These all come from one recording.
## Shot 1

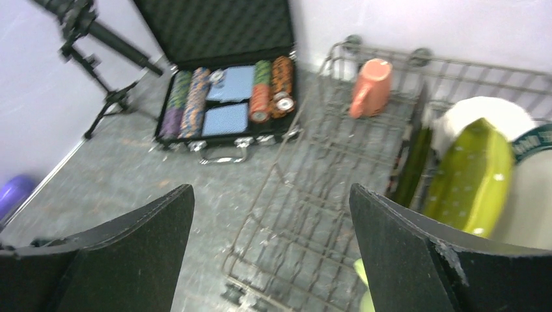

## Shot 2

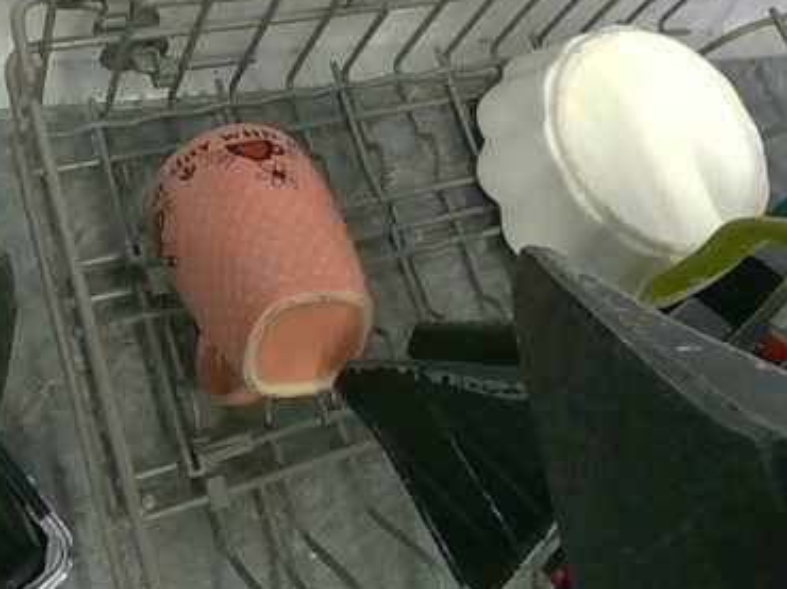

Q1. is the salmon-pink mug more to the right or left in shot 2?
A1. left

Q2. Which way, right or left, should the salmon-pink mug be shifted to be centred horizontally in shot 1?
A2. left

